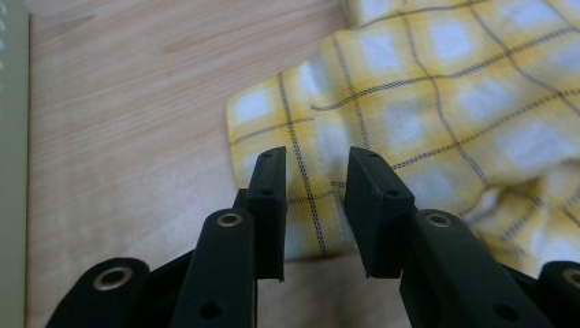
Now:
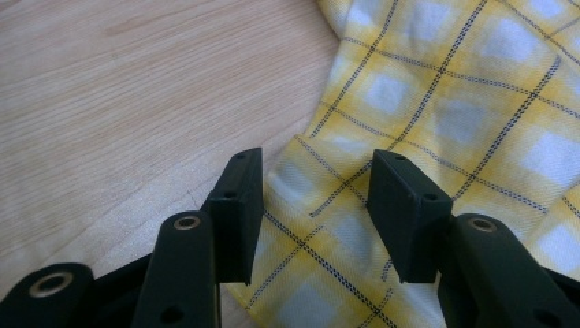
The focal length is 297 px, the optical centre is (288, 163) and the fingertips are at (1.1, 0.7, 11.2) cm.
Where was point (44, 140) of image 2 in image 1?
[99, 154]
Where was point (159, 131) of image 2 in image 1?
[203, 155]
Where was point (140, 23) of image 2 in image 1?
[196, 41]
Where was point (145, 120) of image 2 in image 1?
[191, 142]
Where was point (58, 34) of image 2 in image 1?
[122, 50]
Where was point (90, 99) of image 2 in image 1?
[144, 116]
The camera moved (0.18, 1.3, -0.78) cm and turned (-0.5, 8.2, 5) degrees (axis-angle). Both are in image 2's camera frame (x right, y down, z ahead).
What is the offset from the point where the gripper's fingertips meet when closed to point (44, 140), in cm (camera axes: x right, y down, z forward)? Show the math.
Match in image 1: (99, 154)
Lens distortion: small
Corrected for the turn = (99, 154) rotated by (0.5, -8.2, -5) degrees = (33, 171)
Parallax in y = 171 − 140 = 31 px
Pixels from centre = 171 − 163 = 8 px
Depth = (focal length × move down − pixels from centre × move ahead) / parallax = (297 × 1.3 − 8 × (-0.78)) / 31 = (386.1 − (-6.24)) / 31 = 392.34 / 31 = 12.7 cm
Right of the camera ≈ -10.6 cm
Down from the camera ≈ -1.0 cm
Offset = (right, down, depth) − fingertips = (-10.6, -1.0, 12.7) − (1.1, 0.7, 11.2) = (-11.7, -1.7, 1.5) cm
Would closing now pinch that exact spot? no
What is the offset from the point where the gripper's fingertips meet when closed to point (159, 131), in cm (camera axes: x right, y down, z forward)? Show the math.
Match in image 1: (203, 155)
Lens distortion: small
Corrected for the turn = (203, 155) rotated by (0.5, -8.2, -5) degrees = (154, 162)
Parallax in y = 162 − 131 = 31 px
Pixels from centre = 162 − 163 = -1 px
Depth = (focal length × move down − pixels from centre × move ahead) / parallax = (297 × 1.3 − (-1) × (-0.78)) / 31 = (386.1 − 0.78) / 31 = 385.32 / 31 = 12.4 cm
Right of the camera = (x − centre x) × depth / focal length = (159 − 288) × 12.4 / 297 = -5.4 cm
Down from the camera = (y − centre y) × depth / focal length = (131 − 163) × 12.4 / 297 = -1.3 cm
Offset = (right, down, depth) − fingertips = (-5.4, -1.3, 12.4) − (1.1, 0.7, 11.2) = (-6.5, -2.0, 1.2) cm
Would closing now pinch that exact spot? no
